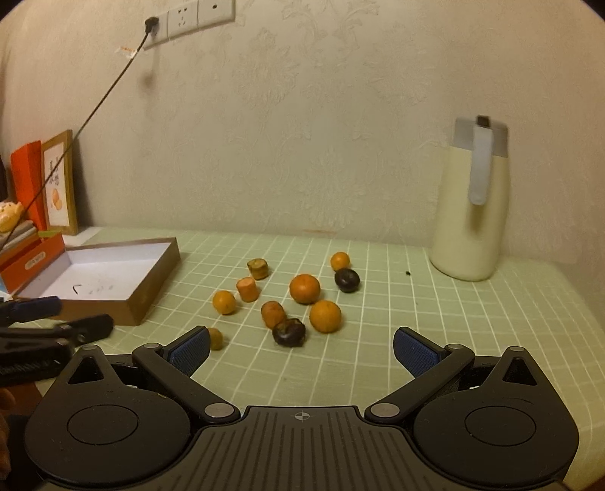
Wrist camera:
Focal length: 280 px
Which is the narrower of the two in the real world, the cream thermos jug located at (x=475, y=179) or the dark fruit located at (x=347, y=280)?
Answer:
dark fruit
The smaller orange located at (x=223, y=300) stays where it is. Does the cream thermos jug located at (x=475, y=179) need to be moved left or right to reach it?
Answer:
left
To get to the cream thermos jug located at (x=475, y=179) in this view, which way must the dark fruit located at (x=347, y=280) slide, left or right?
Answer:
right
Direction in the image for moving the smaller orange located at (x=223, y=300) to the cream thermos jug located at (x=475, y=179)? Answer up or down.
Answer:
up
